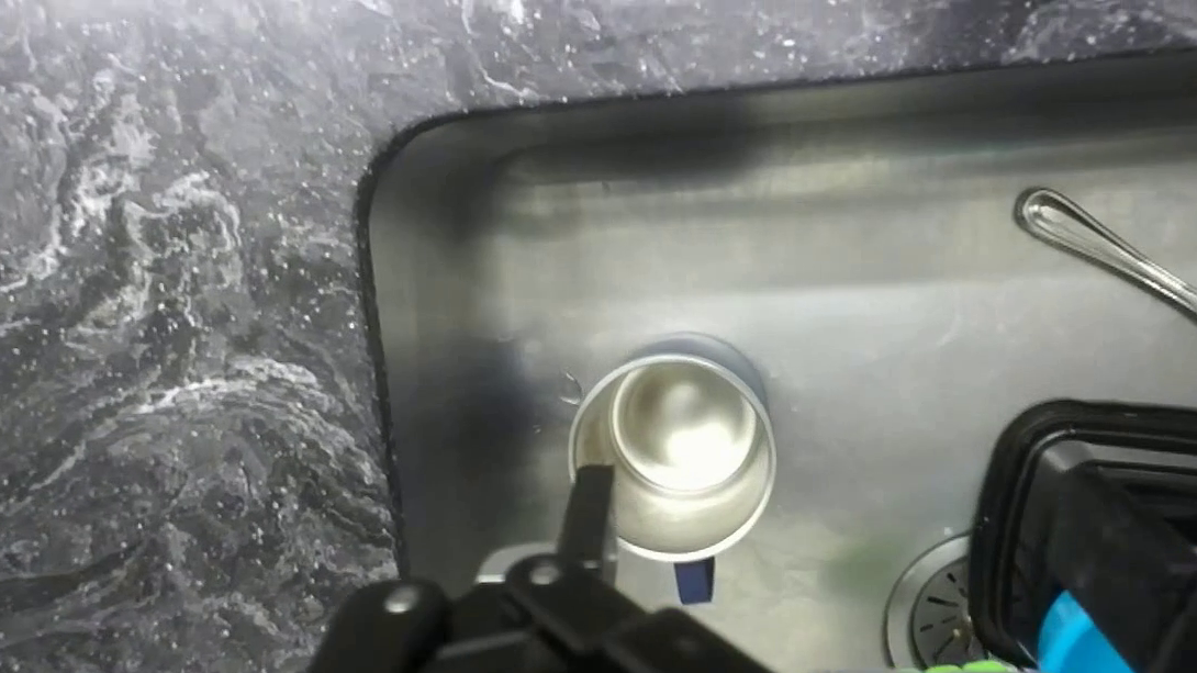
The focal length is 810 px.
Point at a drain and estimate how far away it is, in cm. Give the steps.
Pixel: (931, 638)
Edge pixels: (886, 612), (966, 599)
Span in the image = sqrt((966 - 886)**2 + (612 - 599)**2) = 81 px
Actual span ~ 4.3 cm
Depth = focal length * actual span / span in the image = 810 * 4.3 / 81 = 43.0 cm
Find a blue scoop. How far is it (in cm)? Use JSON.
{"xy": [1082, 660], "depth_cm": 36.8}
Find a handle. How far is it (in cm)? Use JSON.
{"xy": [1053, 217], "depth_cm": 39.1}
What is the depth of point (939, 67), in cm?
25.9
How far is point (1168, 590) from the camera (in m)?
0.12
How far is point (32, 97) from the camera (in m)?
0.30
